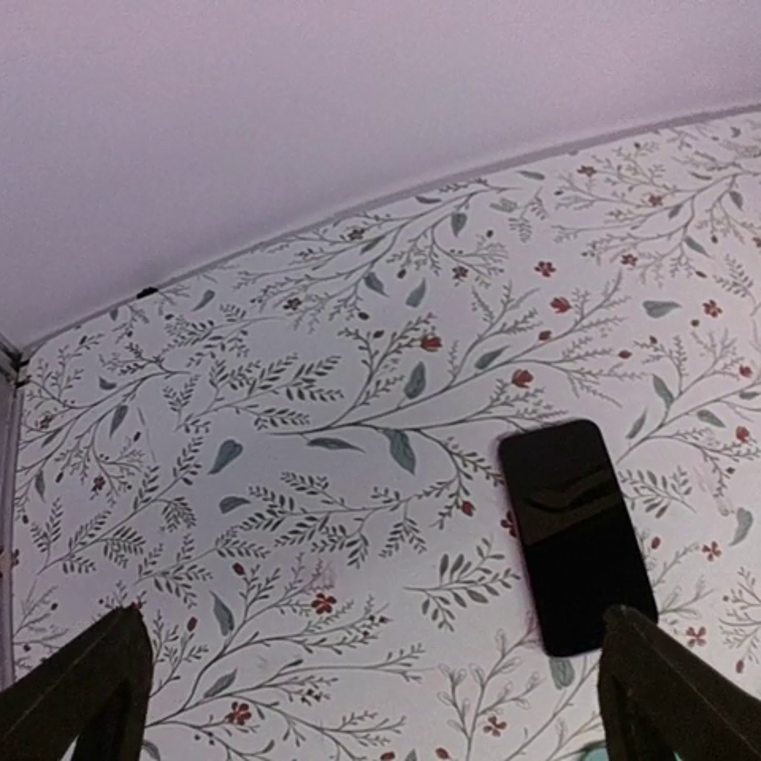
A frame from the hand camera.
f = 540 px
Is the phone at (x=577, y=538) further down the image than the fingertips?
no

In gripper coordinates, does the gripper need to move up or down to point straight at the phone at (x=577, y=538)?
down

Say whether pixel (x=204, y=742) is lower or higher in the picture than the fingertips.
lower

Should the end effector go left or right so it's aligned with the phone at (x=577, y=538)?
right

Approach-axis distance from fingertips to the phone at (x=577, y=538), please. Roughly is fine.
17 centimetres

